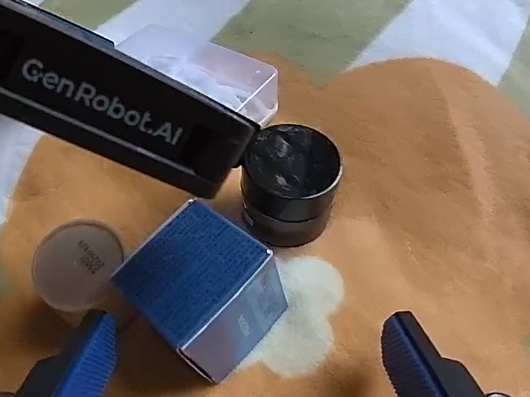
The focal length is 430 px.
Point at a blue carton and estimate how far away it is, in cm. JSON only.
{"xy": [206, 296], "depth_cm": 10.9}
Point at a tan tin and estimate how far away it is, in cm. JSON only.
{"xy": [78, 265], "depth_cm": 12.7}
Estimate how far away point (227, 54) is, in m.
0.18
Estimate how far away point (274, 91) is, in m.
0.18
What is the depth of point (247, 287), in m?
0.11
